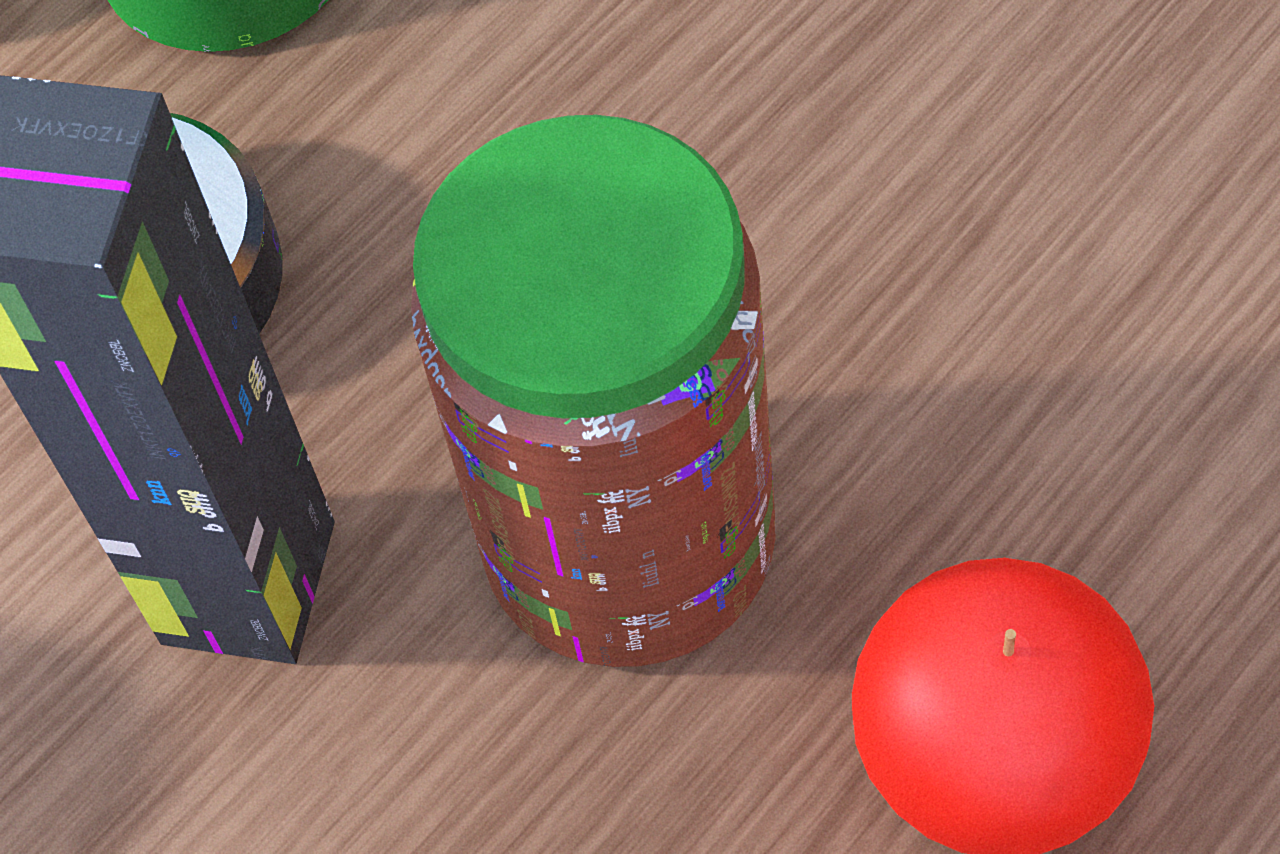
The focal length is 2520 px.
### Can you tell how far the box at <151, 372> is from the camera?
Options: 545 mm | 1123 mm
545 mm

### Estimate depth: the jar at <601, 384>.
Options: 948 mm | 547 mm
547 mm

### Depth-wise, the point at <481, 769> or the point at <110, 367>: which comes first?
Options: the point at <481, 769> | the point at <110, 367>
the point at <110, 367>

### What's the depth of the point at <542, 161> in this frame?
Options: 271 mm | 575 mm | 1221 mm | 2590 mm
575 mm

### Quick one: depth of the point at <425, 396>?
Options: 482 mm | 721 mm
721 mm

